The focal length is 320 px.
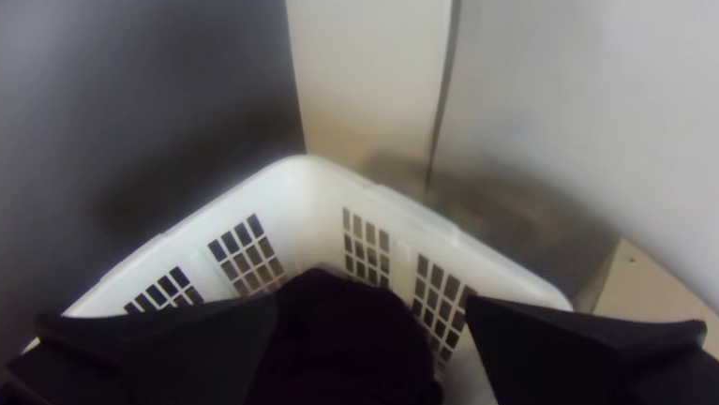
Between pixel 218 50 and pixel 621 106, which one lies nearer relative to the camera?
pixel 621 106

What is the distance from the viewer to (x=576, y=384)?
4.7 cm

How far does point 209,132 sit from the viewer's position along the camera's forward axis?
32.17 inches

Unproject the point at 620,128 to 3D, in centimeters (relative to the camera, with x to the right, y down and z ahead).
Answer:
(36.3, -11.0, 33.7)

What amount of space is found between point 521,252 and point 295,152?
799mm

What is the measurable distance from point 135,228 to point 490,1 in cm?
95.6

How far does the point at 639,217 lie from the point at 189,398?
55.8 cm

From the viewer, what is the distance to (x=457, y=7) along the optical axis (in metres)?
0.450

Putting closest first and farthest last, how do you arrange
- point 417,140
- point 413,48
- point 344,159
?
point 413,48 < point 417,140 < point 344,159

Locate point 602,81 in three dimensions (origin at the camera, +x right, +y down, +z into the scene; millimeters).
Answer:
(329, -173, 328)

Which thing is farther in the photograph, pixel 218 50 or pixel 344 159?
pixel 344 159

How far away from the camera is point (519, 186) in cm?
53.0

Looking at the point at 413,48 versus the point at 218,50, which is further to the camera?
the point at 218,50

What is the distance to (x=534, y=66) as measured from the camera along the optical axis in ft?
1.324

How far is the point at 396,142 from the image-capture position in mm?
748

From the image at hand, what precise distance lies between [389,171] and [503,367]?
75.2 centimetres

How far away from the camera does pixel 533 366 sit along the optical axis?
62 mm

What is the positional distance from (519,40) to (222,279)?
1.847ft

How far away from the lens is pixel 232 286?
442mm

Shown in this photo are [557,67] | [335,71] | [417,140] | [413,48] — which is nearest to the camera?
[557,67]

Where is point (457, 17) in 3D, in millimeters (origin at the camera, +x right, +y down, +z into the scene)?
(161, -313, 462)

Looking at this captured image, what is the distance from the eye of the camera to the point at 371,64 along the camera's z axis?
684 mm

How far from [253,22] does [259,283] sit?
0.696 metres
